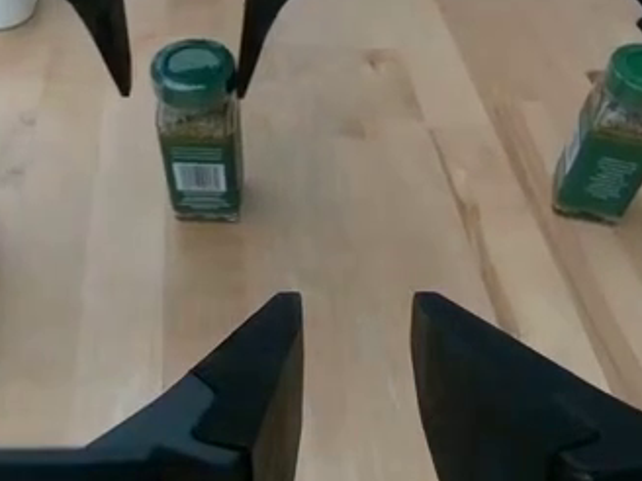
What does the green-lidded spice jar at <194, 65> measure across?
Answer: The green-lidded spice jar at <194, 65> is approximately 44 millimetres in width.
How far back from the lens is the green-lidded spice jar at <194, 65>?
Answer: The green-lidded spice jar at <194, 65> sits 331 millimetres from the camera.
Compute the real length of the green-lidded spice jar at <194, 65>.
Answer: The estimate for the length of the green-lidded spice jar at <194, 65> is 111 millimetres.
